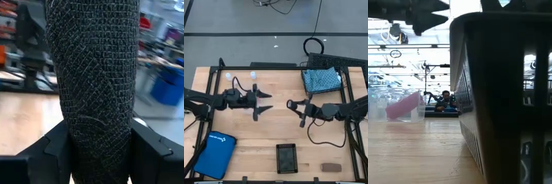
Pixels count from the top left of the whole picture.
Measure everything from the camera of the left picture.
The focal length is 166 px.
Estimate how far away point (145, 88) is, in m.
3.191
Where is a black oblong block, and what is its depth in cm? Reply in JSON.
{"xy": [94, 88], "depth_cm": 7.0}
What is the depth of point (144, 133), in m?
0.076
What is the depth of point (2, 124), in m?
0.424
